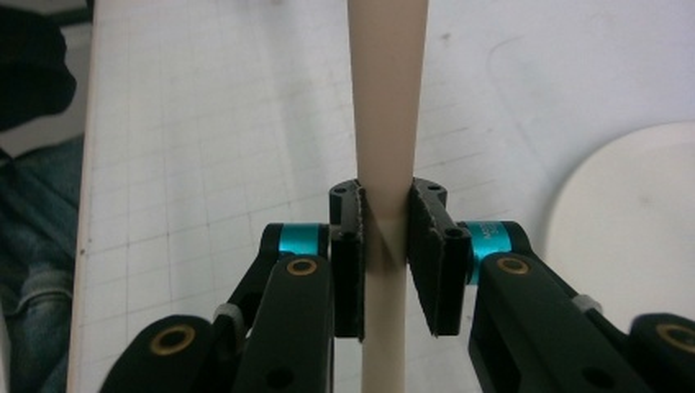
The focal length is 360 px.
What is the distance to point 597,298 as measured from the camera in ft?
0.548

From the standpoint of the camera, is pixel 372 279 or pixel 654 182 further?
pixel 654 182

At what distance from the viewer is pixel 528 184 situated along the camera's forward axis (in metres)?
0.205

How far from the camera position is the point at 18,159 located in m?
0.357

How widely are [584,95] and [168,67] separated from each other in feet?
0.949

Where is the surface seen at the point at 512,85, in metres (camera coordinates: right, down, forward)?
(0.110, -0.073, 0.236)

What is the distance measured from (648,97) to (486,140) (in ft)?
0.363

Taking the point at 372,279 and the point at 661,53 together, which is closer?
the point at 372,279

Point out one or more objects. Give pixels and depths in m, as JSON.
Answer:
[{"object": "handle", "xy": [387, 81], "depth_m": 0.077}]

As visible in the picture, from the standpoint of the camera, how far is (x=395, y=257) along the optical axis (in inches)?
4.36

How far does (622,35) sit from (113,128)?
1.180 ft

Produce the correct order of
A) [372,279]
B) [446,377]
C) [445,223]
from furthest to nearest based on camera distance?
1. [446,377]
2. [372,279]
3. [445,223]

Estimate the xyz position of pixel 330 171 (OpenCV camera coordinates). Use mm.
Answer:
(-10, -15, 216)

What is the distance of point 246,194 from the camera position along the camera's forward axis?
8.39 inches

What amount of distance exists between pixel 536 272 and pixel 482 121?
0.178 metres

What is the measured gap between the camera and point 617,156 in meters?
0.198

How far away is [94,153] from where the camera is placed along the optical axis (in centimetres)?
23.2

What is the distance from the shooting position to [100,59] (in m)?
0.269
